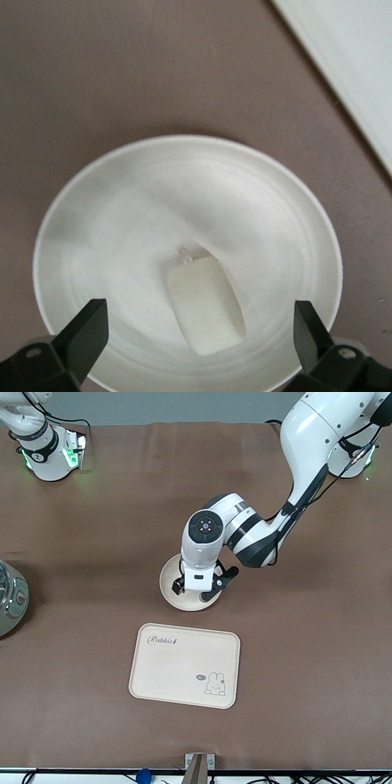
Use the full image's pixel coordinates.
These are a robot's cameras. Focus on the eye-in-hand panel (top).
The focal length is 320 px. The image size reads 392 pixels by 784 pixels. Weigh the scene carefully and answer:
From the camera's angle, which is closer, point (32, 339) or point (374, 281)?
point (374, 281)

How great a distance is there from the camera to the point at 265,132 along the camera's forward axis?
20.0 centimetres

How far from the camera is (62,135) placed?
209mm

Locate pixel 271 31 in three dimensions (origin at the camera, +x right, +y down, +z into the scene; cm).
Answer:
(4.5, -9.8, 18.5)

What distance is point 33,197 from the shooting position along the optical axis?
22.1cm

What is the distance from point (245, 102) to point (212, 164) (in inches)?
1.73

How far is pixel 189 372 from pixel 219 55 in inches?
8.81

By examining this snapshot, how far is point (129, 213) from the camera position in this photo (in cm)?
20.9

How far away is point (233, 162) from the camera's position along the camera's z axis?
0.191 m

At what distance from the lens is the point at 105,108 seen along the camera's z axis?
203 millimetres

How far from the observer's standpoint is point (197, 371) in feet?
0.776

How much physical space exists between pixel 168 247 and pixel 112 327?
0.075 meters

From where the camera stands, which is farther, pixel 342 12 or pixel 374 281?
pixel 374 281

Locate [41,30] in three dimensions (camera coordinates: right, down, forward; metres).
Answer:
(-0.091, -0.097, 0.193)

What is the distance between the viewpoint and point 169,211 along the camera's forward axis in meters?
0.210

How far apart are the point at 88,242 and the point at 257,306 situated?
125 millimetres

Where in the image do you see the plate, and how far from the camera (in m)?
[121,197], 0.204 m

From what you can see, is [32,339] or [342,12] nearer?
[342,12]
